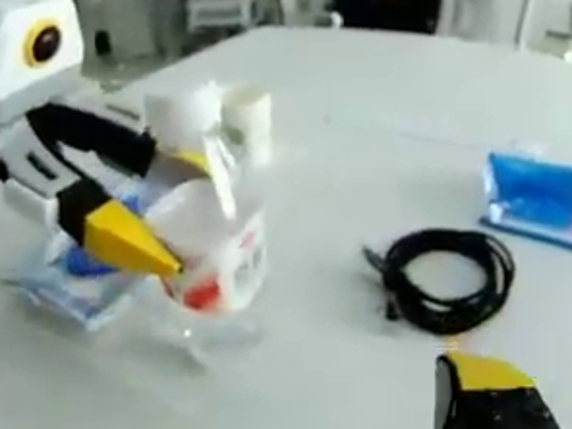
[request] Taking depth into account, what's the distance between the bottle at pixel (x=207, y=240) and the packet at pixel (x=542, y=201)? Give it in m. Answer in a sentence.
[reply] The distance separating the bottle at pixel (x=207, y=240) and the packet at pixel (x=542, y=201) is roughly 0.321 metres.
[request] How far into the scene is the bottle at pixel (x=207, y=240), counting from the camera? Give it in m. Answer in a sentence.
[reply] Along the camera's viewing axis, the bottle at pixel (x=207, y=240) is 0.177 metres out.
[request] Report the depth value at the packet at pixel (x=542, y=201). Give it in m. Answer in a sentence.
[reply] The distance from the camera to the packet at pixel (x=542, y=201) is 0.334 metres.
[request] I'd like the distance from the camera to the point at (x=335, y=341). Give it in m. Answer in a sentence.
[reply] The z-distance from the camera to the point at (x=335, y=341) is 0.259 metres.
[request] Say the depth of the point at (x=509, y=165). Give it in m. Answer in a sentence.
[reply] Looking through the camera, the point at (x=509, y=165) is about 0.345 metres away.
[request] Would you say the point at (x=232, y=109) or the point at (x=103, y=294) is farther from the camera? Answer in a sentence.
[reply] For the point at (x=232, y=109) versus the point at (x=103, y=294), the deeper object is the point at (x=232, y=109).
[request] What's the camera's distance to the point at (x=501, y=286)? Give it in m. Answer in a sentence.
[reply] From the lens, the point at (x=501, y=286) is about 0.277 metres away.
